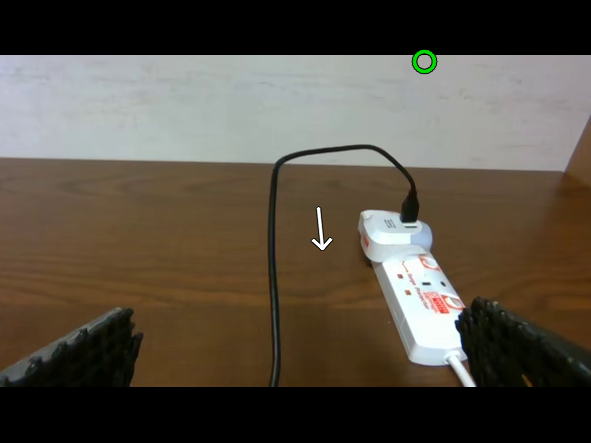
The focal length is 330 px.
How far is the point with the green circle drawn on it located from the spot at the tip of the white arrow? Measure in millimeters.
~370 millimetres

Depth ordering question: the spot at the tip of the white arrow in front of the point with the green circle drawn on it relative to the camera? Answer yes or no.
yes

